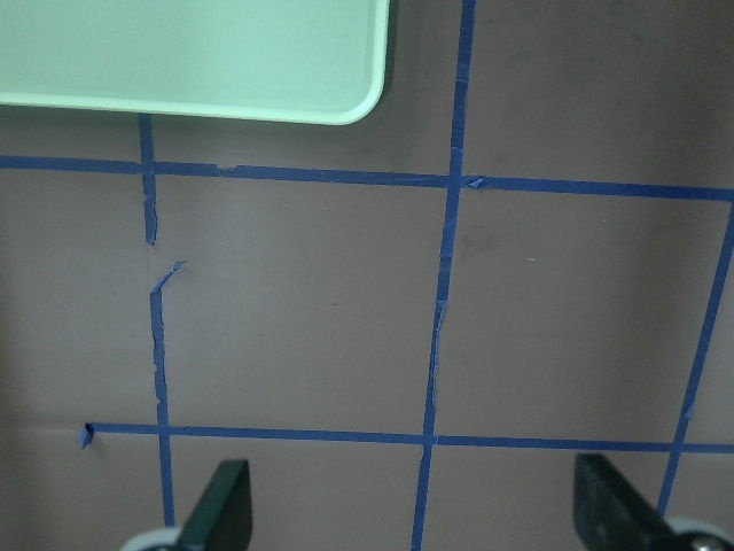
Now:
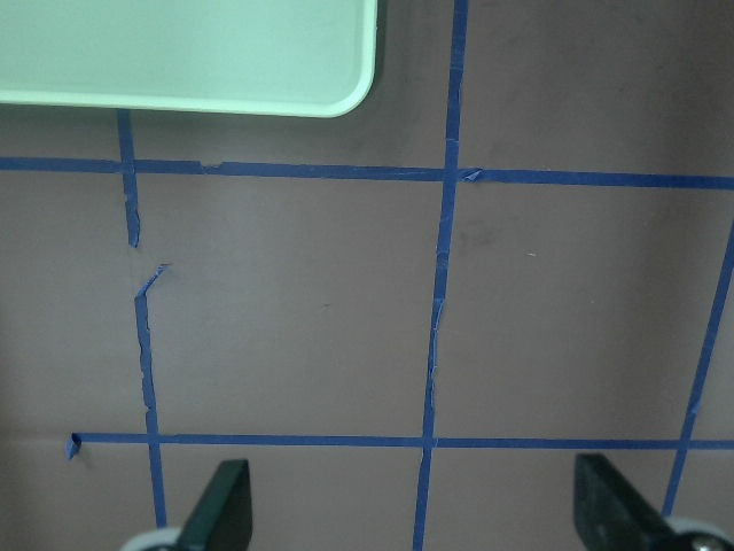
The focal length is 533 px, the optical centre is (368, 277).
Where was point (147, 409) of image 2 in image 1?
[158, 401]
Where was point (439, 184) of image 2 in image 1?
[444, 190]
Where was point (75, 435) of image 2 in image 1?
[88, 425]
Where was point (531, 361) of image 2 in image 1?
[530, 362]
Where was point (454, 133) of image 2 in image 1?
[459, 142]
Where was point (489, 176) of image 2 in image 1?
[491, 183]
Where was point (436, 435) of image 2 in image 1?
[436, 433]
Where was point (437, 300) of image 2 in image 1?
[440, 301]
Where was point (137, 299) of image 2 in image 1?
[152, 294]
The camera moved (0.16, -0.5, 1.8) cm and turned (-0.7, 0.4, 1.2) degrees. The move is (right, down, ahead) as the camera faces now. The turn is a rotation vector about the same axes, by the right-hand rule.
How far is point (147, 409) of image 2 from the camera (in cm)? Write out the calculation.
In image 1: (158, 401)
Lens distortion: small
Without the rotation = (158, 401) rotated by (0.7, -0.4, -1.2) degrees = (157, 399)
Shift in x = 157 - 147 = 10 px
Pixels from centre = 157 - 368 = -211 px
Depth = (focal length * move right - pixels from centre * move ahead) / shift = (533 * 0.16 - (-211) * 1.8) / 10 = (85.28 - (-379.8)) / 10 = 465.08 / 10 = 46.5 cm
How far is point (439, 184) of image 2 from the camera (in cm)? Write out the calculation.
In image 1: (444, 190)
Lens distortion: small
Without the rotation = (444, 190) rotated by (0.7, -0.4, -1.2) degrees = (438, 182)
Shift in y = 182 - 184 = -2 px, too small to triangulate
Depth by eye: about 40.9 cm
